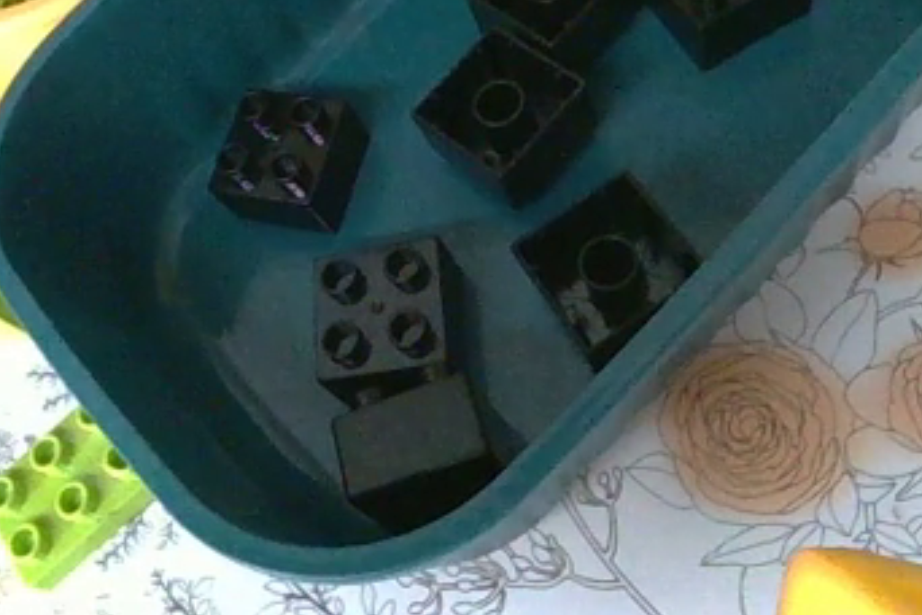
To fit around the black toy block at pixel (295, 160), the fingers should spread thirty-five millimetres.
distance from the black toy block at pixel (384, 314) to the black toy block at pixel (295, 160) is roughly fifty millimetres
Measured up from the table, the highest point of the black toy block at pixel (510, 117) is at twenty-five millimetres.
